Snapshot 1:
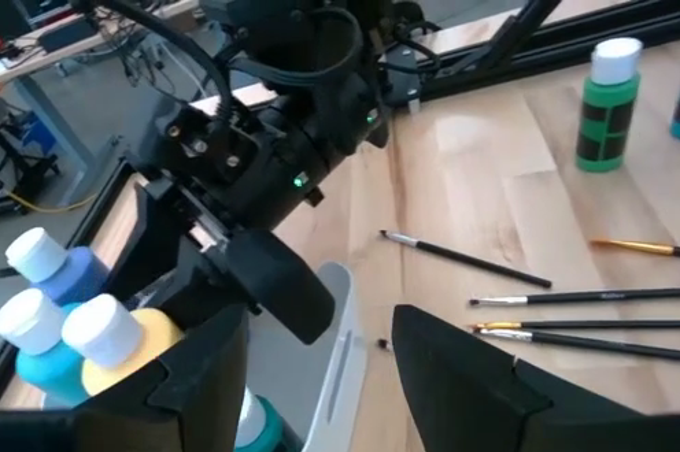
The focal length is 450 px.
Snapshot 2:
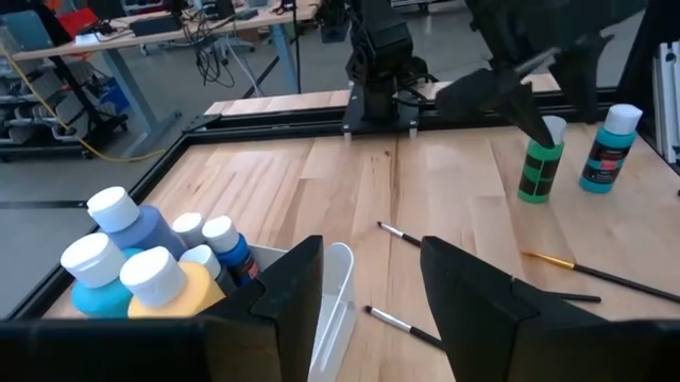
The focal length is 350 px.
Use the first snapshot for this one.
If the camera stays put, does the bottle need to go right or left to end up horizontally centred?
left

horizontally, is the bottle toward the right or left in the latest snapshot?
right

